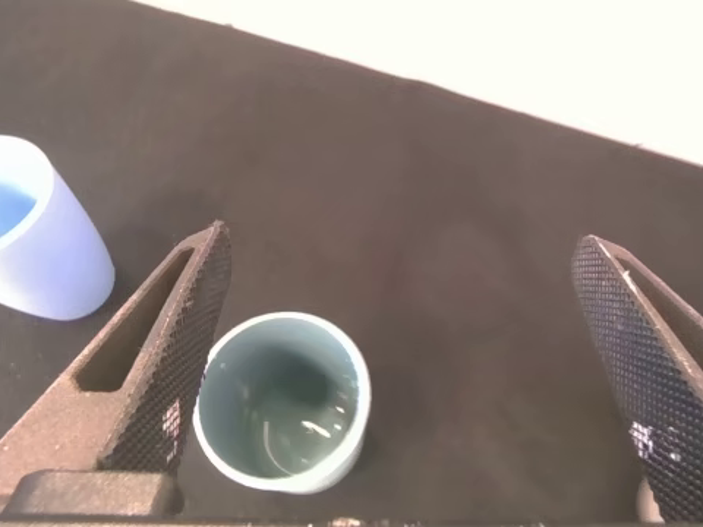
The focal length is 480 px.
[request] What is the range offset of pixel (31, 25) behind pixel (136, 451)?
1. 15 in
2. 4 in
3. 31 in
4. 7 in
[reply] 1
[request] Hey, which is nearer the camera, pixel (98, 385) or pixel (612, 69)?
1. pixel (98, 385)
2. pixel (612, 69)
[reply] 1
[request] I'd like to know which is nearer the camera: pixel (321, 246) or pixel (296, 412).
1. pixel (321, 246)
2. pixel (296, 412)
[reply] 2
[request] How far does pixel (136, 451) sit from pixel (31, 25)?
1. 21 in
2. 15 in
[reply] 1
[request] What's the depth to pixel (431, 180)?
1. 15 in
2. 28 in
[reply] 1
